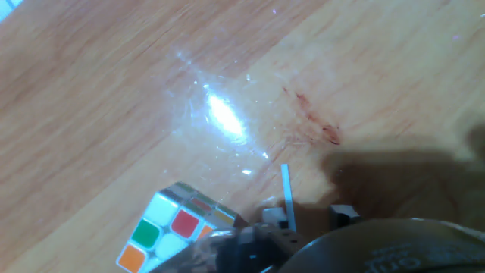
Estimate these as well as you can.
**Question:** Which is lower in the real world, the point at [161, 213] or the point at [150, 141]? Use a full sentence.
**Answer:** Of the point at [161, 213] and the point at [150, 141], the point at [150, 141] is lower.

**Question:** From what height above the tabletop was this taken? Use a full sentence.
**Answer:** The lens's height over the tabletop is 31.1 cm.

